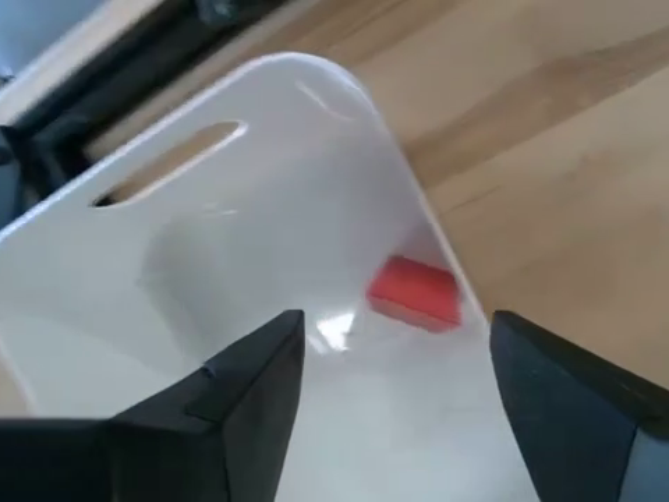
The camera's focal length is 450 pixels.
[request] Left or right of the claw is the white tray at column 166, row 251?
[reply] My answer: left.
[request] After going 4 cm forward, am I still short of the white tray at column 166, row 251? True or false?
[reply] true
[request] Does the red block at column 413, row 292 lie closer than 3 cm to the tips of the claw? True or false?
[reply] false
